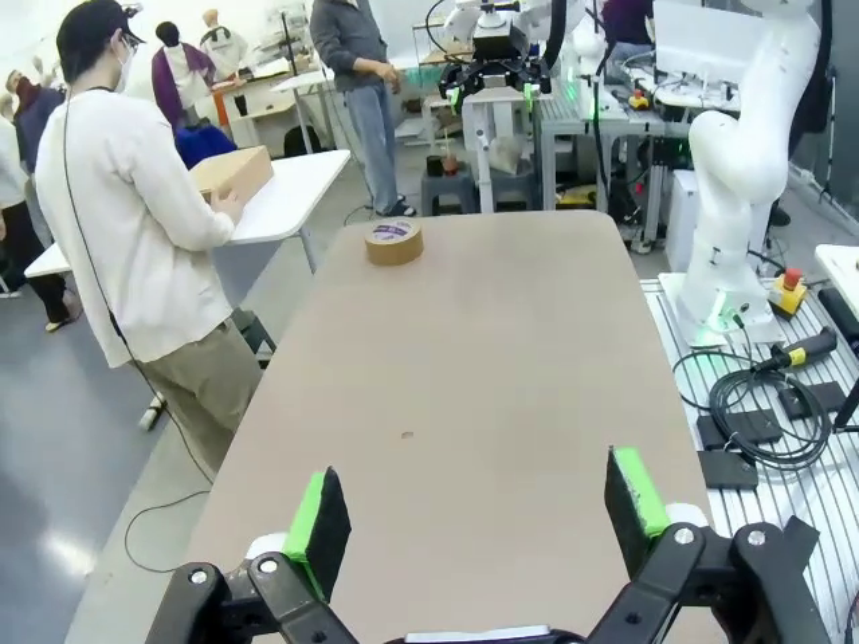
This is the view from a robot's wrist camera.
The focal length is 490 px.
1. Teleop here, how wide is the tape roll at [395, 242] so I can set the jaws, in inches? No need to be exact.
Roughly 4 in.
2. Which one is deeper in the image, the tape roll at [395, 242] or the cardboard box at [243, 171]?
The farther one is the cardboard box.
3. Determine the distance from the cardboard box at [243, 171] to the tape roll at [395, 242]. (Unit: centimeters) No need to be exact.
roughly 70 cm
